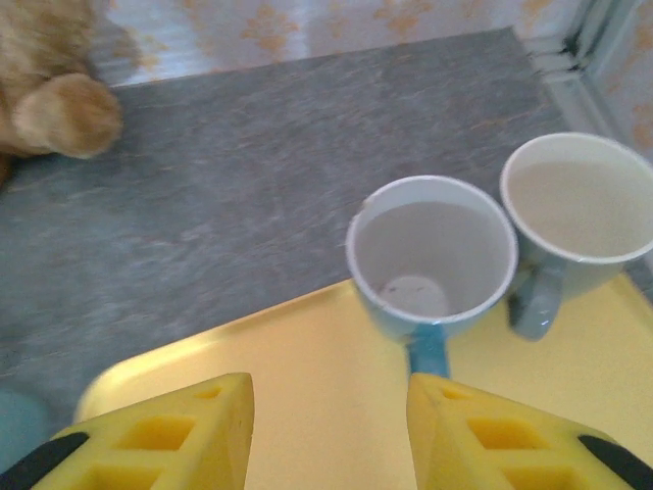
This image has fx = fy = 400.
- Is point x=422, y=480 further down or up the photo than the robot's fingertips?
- Down.
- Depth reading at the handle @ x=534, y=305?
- 19.6 cm.
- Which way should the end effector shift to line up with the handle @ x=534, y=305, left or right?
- Right.
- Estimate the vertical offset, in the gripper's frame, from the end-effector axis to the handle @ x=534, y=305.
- Down 4.2 cm.
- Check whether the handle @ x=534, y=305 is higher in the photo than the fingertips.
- Yes.
